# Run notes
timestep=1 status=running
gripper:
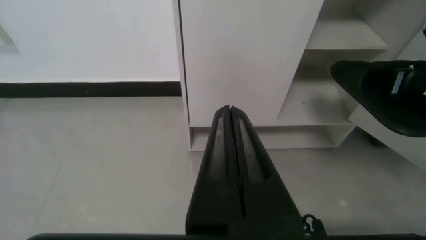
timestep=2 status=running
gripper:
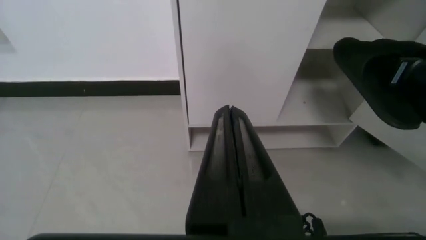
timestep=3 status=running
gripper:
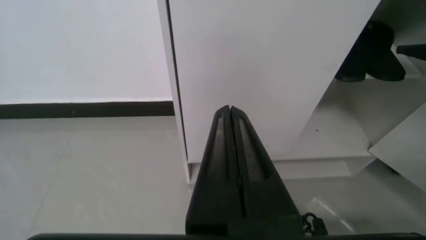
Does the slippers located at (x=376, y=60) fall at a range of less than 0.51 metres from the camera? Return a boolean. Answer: True
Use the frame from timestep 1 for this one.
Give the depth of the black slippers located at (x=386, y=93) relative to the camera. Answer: 0.307 metres
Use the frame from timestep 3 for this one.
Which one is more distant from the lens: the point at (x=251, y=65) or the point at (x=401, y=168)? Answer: The point at (x=401, y=168)
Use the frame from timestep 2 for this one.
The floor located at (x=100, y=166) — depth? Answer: 0.605 metres
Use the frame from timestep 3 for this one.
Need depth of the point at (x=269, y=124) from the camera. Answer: 0.371 metres
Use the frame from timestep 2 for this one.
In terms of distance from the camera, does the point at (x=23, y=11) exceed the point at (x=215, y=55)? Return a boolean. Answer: True
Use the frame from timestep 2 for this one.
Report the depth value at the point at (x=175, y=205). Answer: 0.552 metres
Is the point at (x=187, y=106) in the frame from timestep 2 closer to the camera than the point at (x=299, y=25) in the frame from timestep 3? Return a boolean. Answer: False
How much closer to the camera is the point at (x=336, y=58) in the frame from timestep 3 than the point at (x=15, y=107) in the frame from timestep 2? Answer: 0.424 metres
